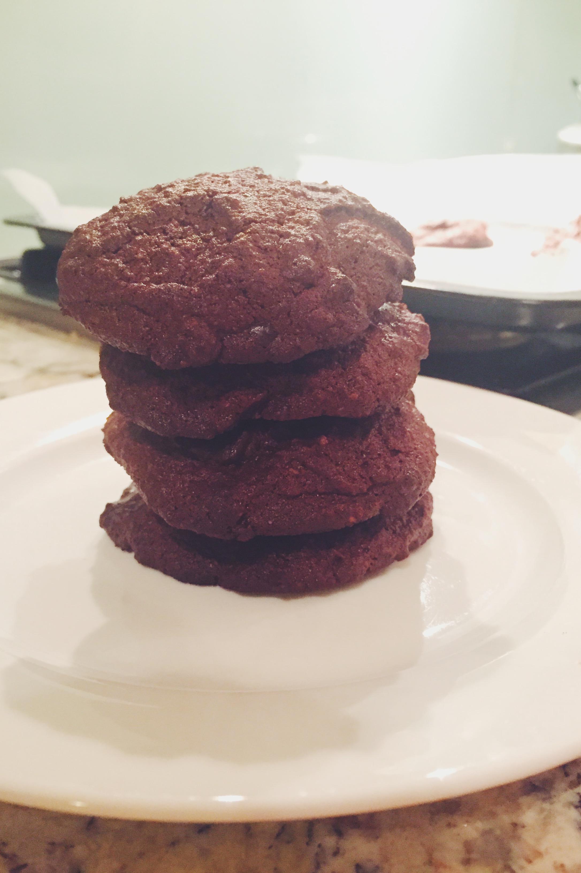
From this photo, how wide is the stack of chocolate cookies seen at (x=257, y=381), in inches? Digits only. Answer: 2.9
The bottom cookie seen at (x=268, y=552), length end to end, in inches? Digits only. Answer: 2.9
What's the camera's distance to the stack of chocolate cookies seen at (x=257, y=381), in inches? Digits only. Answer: 8.0
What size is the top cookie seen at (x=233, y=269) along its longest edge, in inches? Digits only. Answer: 3.0
